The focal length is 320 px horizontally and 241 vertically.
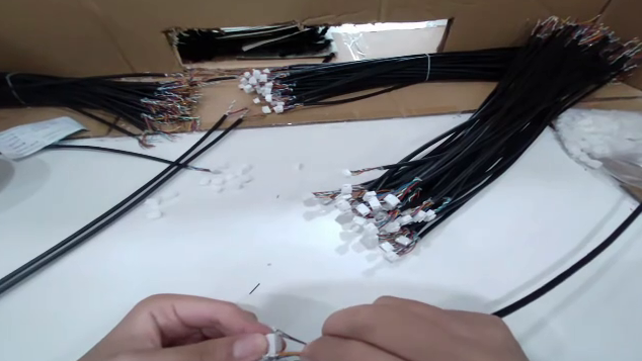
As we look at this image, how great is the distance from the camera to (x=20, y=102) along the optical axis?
1.436 feet

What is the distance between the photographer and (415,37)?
61.9 cm

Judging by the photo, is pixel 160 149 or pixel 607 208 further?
pixel 160 149

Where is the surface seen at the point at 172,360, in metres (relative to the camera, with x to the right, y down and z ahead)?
(-0.062, 0.101, 0.135)

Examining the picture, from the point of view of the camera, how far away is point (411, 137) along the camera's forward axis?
0.380 m

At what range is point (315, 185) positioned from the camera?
325 mm

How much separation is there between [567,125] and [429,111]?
0.527 ft

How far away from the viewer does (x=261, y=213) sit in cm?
30.0

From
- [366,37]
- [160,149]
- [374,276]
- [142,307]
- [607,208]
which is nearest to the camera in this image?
[142,307]

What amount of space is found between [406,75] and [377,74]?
0.143ft

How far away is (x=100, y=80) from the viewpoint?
0.412 meters

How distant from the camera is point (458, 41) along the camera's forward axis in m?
0.495

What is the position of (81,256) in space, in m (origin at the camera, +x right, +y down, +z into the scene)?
(-0.198, 0.084, 0.272)

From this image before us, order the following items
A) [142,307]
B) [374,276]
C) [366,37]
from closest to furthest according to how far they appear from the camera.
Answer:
1. [142,307]
2. [374,276]
3. [366,37]

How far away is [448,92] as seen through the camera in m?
0.451

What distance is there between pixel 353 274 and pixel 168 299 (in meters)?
0.131

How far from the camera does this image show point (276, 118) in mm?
413

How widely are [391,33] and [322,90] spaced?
328 millimetres

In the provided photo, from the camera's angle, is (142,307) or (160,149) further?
(160,149)

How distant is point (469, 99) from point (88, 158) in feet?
1.581

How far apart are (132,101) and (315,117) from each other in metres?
0.219

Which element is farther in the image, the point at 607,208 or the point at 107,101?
the point at 107,101

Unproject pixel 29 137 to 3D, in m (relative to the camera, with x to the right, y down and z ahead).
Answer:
(-0.335, -0.065, 0.385)
